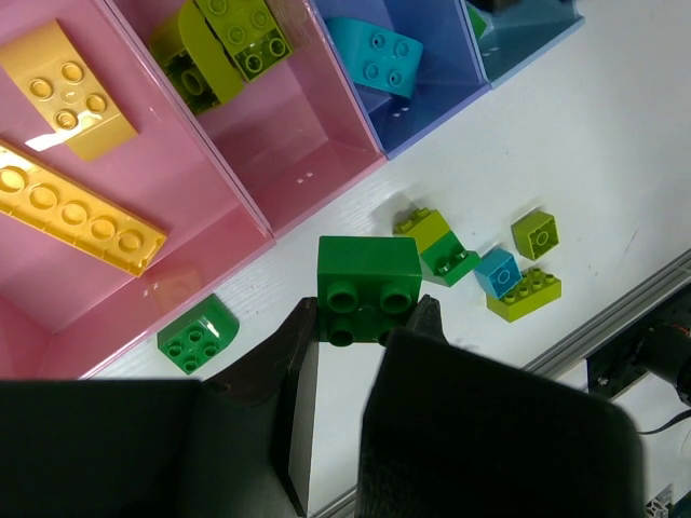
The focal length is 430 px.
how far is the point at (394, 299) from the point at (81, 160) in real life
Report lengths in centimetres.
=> Around 20.1 cm
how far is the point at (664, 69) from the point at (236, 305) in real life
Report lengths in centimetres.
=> Around 44.3 cm
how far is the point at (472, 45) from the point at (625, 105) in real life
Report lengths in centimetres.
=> Around 25.1 cm
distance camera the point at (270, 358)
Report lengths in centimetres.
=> Around 9.6 cm
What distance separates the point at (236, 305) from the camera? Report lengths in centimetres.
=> Around 30.8 cm
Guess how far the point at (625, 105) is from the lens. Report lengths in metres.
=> Around 0.391 m
